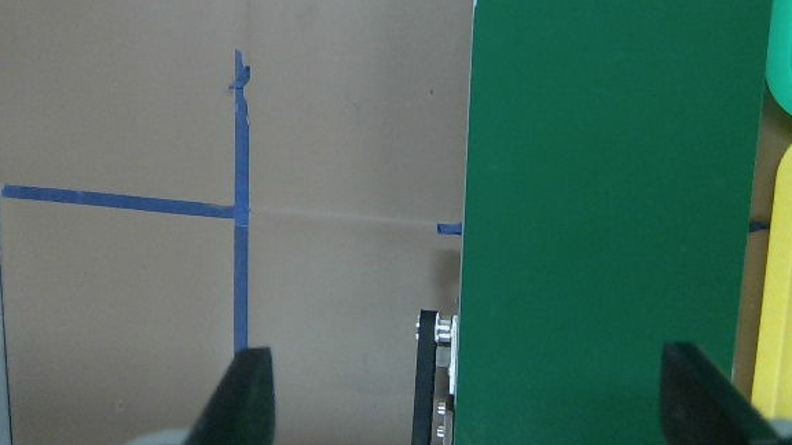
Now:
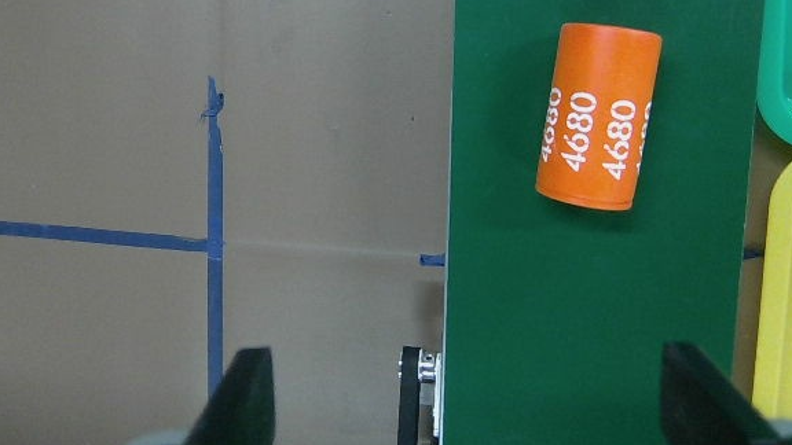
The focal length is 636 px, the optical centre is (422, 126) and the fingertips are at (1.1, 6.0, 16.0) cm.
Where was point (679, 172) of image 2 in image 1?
[688, 150]
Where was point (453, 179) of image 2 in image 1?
[469, 155]
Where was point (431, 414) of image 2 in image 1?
[447, 375]
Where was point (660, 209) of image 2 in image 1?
[668, 188]
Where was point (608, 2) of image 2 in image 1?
out of view
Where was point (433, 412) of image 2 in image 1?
[449, 376]
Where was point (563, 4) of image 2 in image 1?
out of view
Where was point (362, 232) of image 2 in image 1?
[382, 201]
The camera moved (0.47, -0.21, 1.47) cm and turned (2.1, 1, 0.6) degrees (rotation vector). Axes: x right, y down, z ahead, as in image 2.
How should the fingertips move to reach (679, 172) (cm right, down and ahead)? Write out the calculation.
In image 1: (688, 150)
Lens distortion: small
Corrected for the turn = (688, 150) rotated by (-2.1, -1, -0.6) degrees = (676, 170)
Disparity in x = 676 - 679 = -3 px, too small to triangulate
Depth by eye ≈ 31.6 cm
Right of the camera = (x - centre x) · depth / focal length = (679 - 422) · 31.6 / 636 = 12.8 cm
Down from the camera = (y - centre y) · depth / focal length = (172 - 126) · 31.6 / 636 = 2.3 cm
Offset = (right, down, depth) - fingertips = (12.8, 2.3, 31.6) - (1.1, 6.0, 16.0) = (11.7, -3.7, 15.6) cm
Between the fingers? no
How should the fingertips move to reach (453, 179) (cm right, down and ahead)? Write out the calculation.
In image 1: (469, 155)
Lens distortion: small
Corrected for the turn = (469, 155) rotated by (-2.1, -1, -0.6) degrees = (458, 178)
Disparity in x = 458 - 453 = 5 px, too small to triangulate
Depth by eye ≈ 32.8 cm
Right of the camera = (x - centre x) · depth / focal length = (453 - 422) · 32.8 / 636 = 1.6 cm
Down from the camera = (y - centre y) · depth / focal length = (179 - 126) · 32.8 / 636 = 2.7 cm
Offset = (right, down, depth) - fingertips = (1.6, 2.7, 32.8) - (1.1, 6.0, 16.0) = (0.5, -3.3, 16.8) cm
Between the fingers? no
